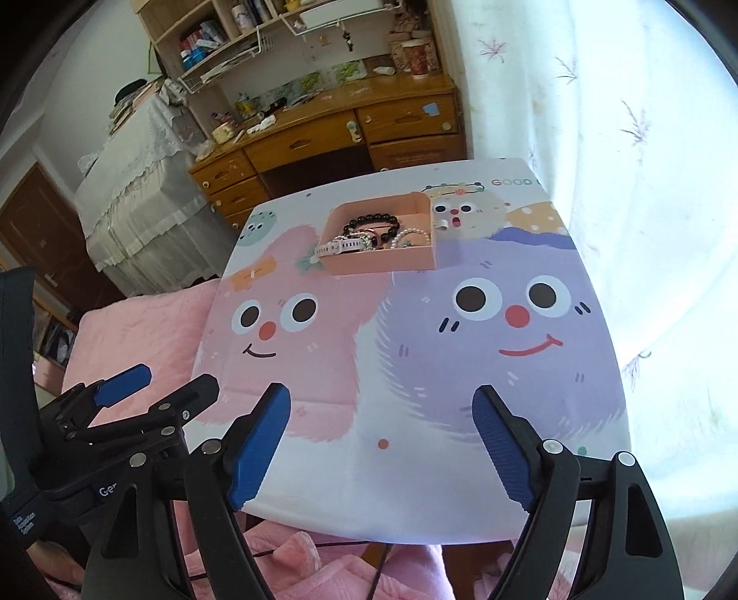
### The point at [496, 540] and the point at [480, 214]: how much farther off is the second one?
~0.227 m

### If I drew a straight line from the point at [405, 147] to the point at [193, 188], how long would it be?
~1.091 m

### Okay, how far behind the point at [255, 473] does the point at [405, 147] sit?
~0.831 m

